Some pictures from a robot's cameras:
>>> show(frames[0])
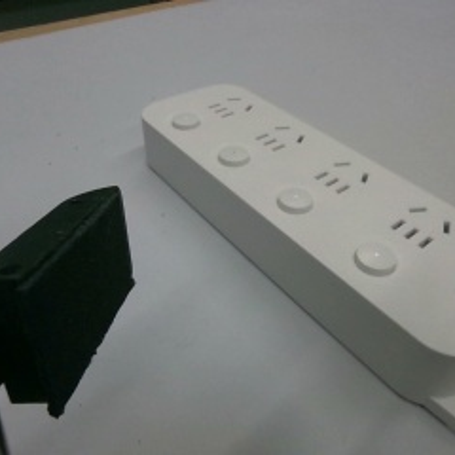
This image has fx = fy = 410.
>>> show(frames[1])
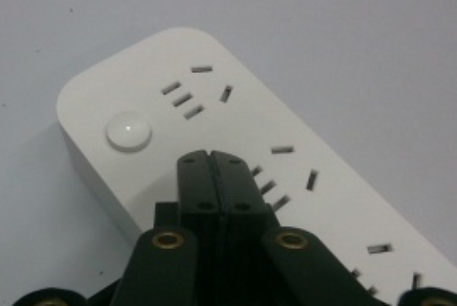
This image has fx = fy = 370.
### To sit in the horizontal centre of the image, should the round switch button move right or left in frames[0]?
left

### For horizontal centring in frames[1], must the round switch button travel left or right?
right

